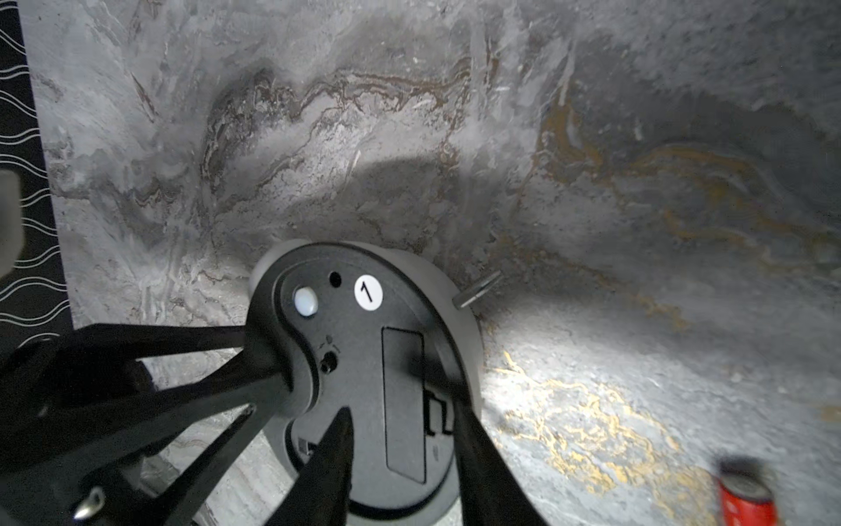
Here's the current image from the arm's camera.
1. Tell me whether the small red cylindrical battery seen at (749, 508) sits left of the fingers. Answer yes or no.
No.
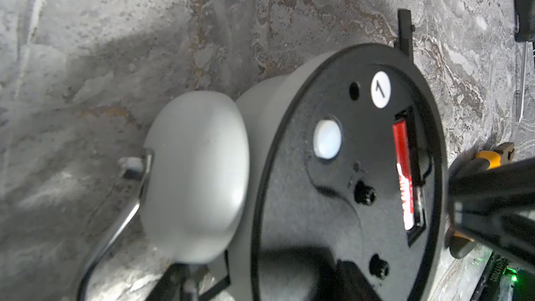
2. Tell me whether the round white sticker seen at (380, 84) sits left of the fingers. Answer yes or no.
No.
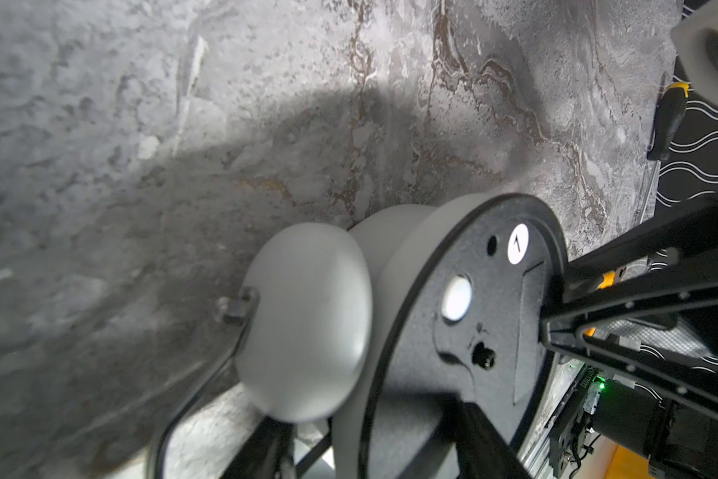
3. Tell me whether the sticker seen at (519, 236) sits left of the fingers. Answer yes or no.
No.
